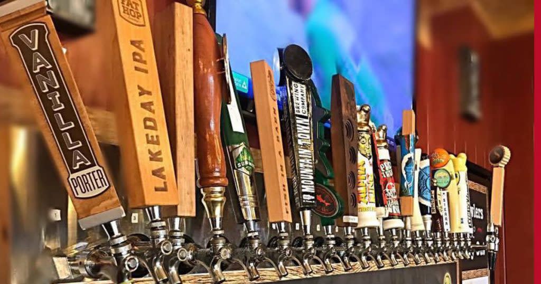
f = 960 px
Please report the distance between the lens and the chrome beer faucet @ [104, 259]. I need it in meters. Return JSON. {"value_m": 1.175}
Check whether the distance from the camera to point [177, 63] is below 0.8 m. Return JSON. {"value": false}
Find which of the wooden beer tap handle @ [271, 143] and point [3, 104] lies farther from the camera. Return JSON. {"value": "wooden beer tap handle @ [271, 143]"}
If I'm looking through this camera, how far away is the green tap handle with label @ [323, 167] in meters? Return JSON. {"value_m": 1.564}
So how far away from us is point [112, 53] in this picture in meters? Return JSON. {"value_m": 1.178}
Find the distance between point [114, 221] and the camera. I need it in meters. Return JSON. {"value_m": 1.123}
